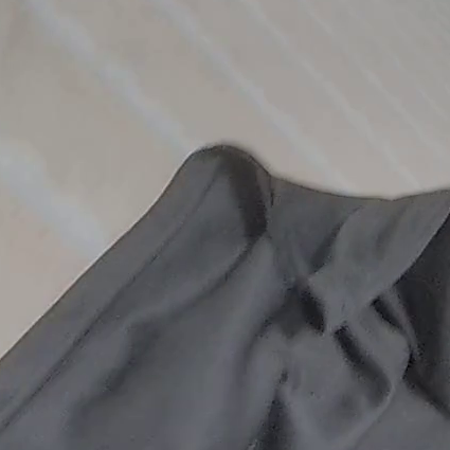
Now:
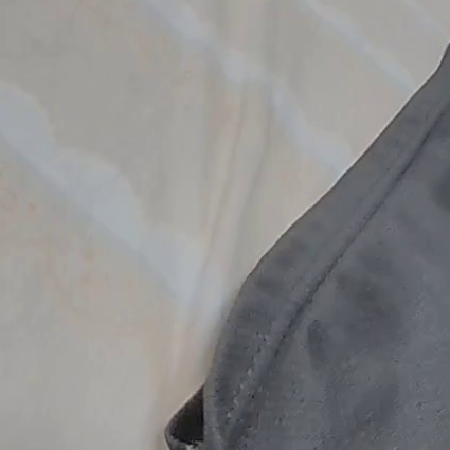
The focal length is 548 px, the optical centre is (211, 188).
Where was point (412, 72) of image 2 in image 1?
[105, 227]
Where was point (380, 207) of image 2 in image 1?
out of view
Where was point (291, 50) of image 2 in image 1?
out of view
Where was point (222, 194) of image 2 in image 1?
out of view
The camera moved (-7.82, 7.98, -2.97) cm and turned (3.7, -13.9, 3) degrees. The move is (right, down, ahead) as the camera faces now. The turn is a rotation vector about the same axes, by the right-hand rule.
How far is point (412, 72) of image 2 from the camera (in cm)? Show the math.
In image 1: (105, 227)
Lens distortion: too large to triangulate
Depth by eye ≈ 23.5 cm
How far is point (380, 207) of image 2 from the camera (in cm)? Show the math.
In image 1: out of view, so can't triangulate
Depth by eye ≈ 16.2 cm
